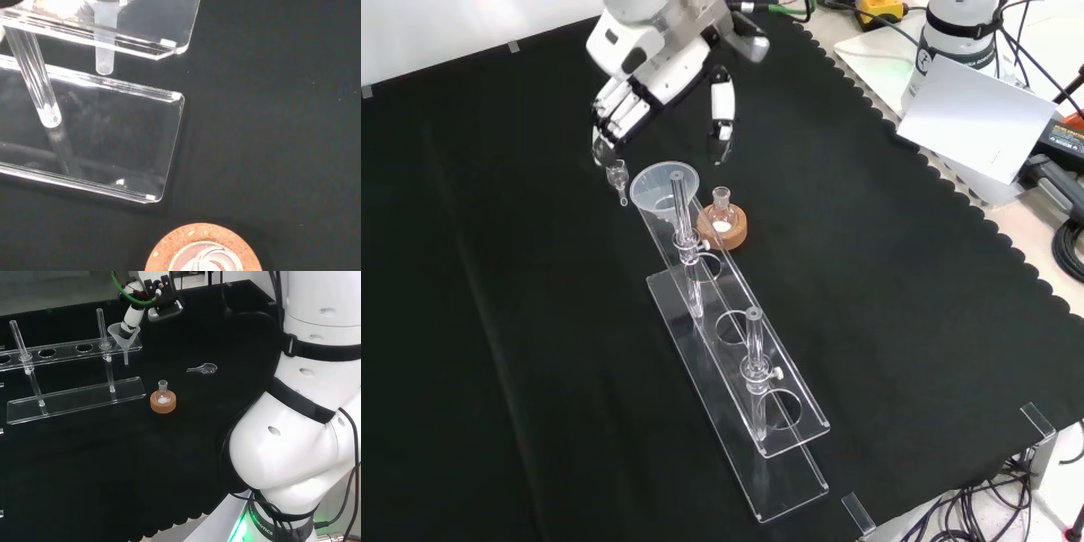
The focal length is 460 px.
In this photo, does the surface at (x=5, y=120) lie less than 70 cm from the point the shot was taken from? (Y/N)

Y

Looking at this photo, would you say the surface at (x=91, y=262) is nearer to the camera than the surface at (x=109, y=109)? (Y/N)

Y

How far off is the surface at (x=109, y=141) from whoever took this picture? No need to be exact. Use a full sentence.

The distance from the camera to the surface at (x=109, y=141) is 37 cm.

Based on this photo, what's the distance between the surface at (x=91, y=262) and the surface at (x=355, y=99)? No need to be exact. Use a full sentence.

Measured in 3D, the distance from the surface at (x=91, y=262) to the surface at (x=355, y=99) is 26 cm.

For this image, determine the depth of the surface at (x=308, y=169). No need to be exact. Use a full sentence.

The estimated depth of the surface at (x=308, y=169) from the camera is 37 cm.

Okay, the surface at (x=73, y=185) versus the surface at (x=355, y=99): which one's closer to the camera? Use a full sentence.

Of the surface at (x=73, y=185) and the surface at (x=355, y=99), the one in front from the camera's view is the surface at (x=73, y=185).

